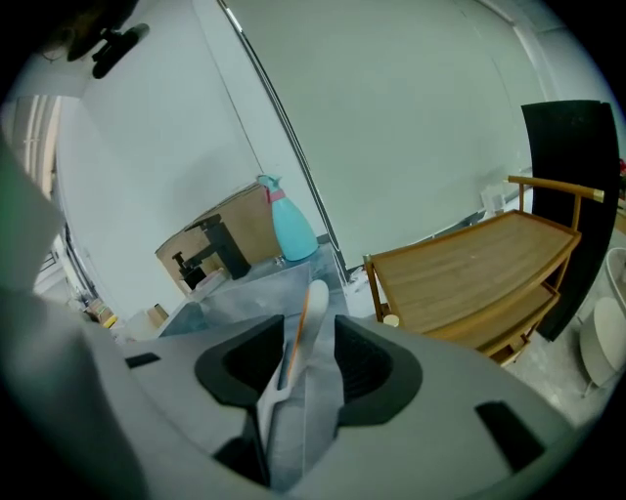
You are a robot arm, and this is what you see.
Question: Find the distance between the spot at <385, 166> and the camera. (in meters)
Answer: Depth: 0.535 m.

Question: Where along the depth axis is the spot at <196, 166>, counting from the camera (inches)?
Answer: Somewhere near 14.1 in.

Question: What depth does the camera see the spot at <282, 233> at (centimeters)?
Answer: Depth: 30.8 cm.

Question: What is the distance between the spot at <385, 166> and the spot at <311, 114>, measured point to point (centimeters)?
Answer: About 35.9 cm, straight-line.

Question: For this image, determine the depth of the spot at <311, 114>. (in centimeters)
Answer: Its depth is about 44.3 cm.

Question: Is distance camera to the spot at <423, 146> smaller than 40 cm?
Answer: No

